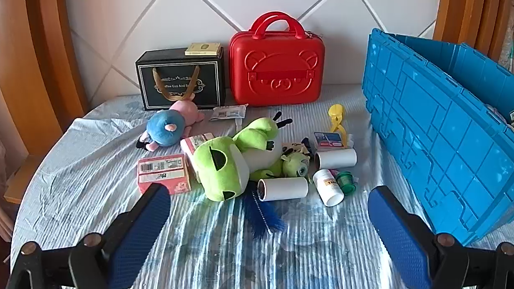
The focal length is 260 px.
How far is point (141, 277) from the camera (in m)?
0.341
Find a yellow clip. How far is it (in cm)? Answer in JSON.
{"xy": [337, 115], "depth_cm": 73.9}
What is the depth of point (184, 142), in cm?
59.7
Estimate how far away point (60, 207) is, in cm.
42.8
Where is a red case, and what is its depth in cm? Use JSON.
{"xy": [276, 67], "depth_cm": 75.2}
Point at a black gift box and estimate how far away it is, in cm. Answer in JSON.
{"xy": [180, 79], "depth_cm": 74.5}
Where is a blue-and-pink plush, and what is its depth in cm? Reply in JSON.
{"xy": [167, 126], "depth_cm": 60.0}
